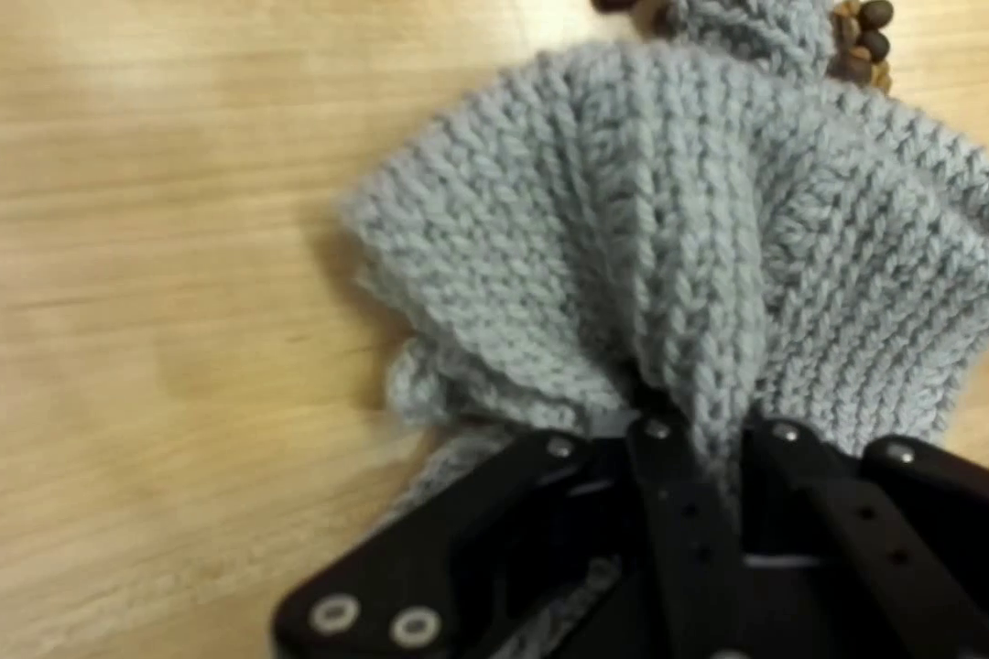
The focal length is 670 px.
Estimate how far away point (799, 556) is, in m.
0.102
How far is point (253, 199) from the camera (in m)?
0.129
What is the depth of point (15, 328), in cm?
11.7
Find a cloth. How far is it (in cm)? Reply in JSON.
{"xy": [544, 219], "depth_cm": 13.2}
